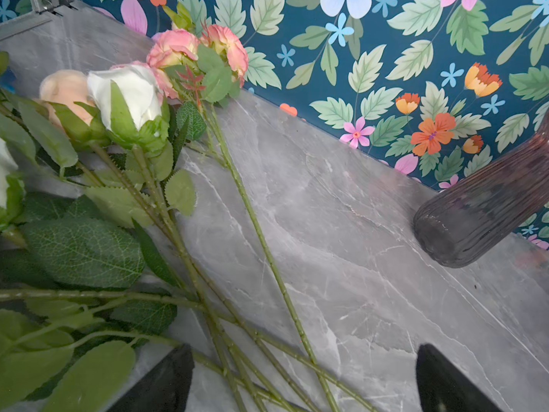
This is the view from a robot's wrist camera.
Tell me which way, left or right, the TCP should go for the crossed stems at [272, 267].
left
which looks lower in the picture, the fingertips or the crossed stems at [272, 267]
the fingertips
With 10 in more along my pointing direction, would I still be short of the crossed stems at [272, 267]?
nope
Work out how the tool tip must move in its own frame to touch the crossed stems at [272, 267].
1.4 in to the left; 2.6 in down; 5.2 in forward
